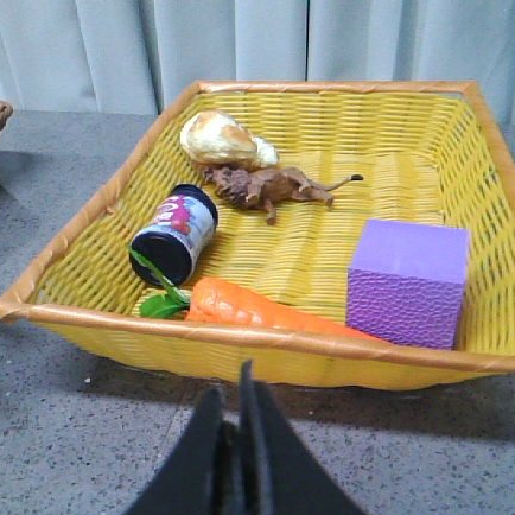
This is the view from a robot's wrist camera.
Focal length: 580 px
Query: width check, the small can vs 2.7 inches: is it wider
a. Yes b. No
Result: b
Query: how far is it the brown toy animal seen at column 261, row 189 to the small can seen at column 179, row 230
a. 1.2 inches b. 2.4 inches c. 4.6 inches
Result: c
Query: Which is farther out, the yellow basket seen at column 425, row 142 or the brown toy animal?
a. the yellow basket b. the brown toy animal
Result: a
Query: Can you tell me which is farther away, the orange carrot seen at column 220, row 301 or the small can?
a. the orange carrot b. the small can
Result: b
